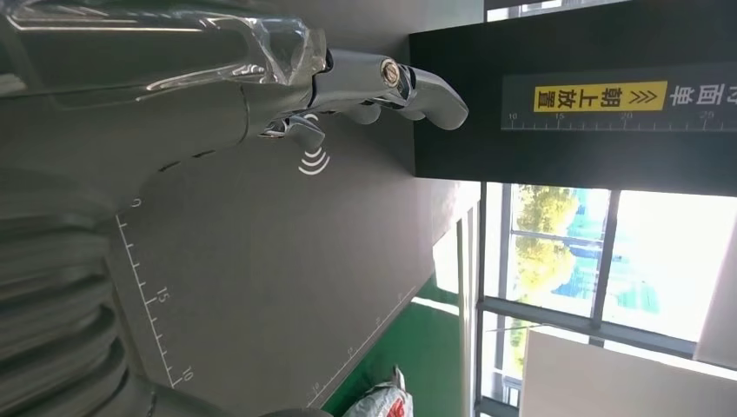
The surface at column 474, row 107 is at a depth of 0.38m.
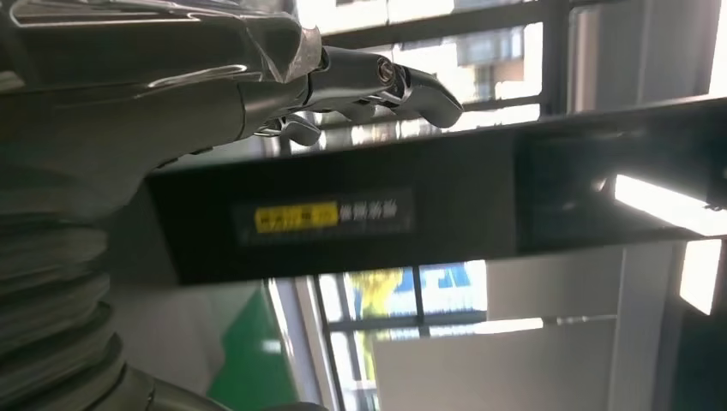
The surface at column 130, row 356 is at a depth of 0.39m.
